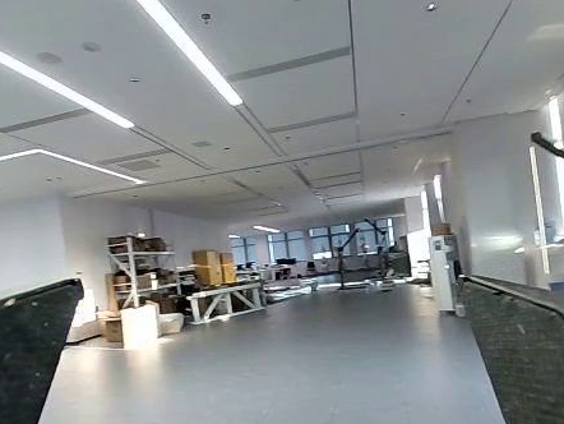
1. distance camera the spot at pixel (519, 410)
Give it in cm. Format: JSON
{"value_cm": 7.4}
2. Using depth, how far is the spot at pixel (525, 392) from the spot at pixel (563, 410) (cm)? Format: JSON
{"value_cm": 1.0}
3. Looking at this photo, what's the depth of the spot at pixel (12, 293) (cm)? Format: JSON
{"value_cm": 7.1}
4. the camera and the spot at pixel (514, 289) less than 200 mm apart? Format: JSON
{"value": true}
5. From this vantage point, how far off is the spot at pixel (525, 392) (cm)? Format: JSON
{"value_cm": 7.2}
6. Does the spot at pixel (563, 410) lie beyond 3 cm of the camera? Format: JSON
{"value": true}
